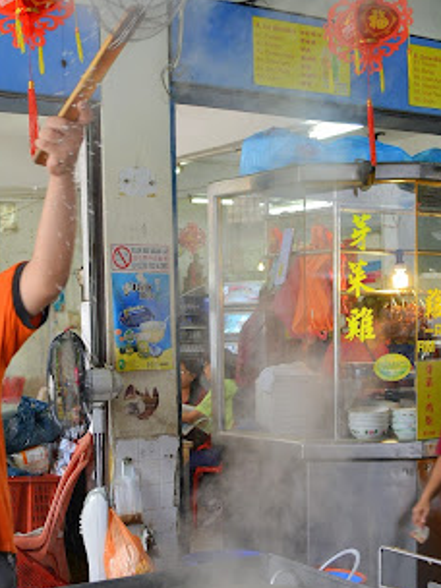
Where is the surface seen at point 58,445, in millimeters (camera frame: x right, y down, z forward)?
(-921, 866, 5338)

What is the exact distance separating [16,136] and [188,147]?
2.07 metres

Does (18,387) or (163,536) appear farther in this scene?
(18,387)

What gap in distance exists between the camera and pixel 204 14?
196 inches

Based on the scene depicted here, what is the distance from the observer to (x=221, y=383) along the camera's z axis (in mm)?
5940

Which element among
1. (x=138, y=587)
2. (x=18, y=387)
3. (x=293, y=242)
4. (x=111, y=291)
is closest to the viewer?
(x=138, y=587)

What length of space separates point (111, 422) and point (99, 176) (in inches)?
46.3

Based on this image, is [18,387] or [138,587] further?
[18,387]

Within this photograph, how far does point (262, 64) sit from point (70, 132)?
11.3 feet

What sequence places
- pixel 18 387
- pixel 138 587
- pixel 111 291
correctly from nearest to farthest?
pixel 138 587
pixel 111 291
pixel 18 387

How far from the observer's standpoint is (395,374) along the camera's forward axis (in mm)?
5292

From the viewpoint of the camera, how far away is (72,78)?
14.8 ft

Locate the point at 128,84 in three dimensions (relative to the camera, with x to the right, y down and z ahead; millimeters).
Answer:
(-443, -1005, 4564)

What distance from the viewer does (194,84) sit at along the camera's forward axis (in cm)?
485

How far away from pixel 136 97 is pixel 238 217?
1.64m

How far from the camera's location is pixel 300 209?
5.73 metres

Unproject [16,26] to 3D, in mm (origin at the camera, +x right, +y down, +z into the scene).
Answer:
(-904, -1186, 4178)

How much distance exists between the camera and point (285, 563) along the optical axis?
7.24 ft

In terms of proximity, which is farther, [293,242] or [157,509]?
[293,242]

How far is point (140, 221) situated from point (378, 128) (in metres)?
2.25

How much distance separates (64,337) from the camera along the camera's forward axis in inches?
170

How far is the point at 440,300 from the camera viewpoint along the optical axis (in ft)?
18.2

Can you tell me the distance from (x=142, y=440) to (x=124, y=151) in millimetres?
1380
